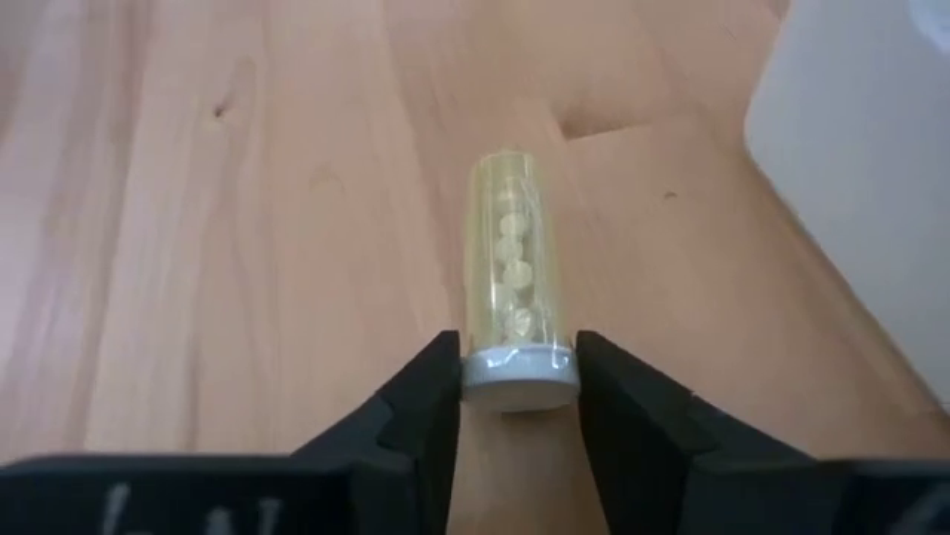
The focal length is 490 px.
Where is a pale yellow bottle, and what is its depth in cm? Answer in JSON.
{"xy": [520, 378], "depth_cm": 8.8}
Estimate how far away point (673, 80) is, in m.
0.163
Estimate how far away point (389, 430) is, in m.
0.063
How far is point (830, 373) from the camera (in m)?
0.113
